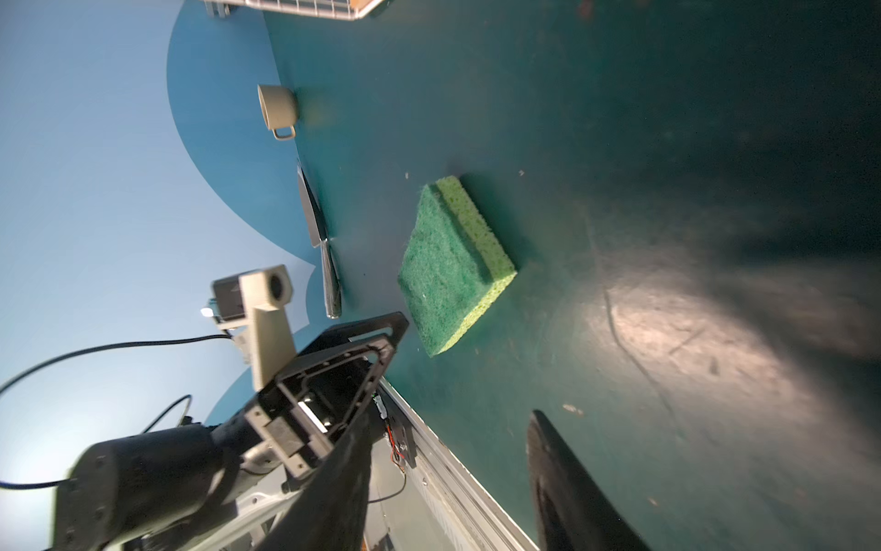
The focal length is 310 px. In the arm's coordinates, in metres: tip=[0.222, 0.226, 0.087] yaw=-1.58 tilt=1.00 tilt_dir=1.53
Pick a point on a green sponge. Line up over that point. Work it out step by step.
Green sponge: pixel (457, 270)
Going straight down, the gripper lands at: (599, 340)
Gap right in the image ~ -0.078 m
Gap up in the image ~ 0.004 m
Image right, in the arm's axes = (cos(yaw), sin(yaw)) = (cos(-1.58), sin(-1.58)) = (-0.009, -1.000)
Image up, in the arm's axes = (-sin(yaw), cos(yaw)) = (1.000, -0.009)
Move = gap right * image right + gap up * image up = -0.078 * (-0.009, -1.000) + 0.004 * (1.000, -0.009) = (0.005, 0.078) m
Target = tip + move = (0.222, 0.226) + (0.005, 0.078) = (0.227, 0.304) m
Distance to move = sqrt(0.005**2 + 0.078**2) = 0.078 m
Already lined up (within 0.02 m)? 0.078 >= 0.02, so no
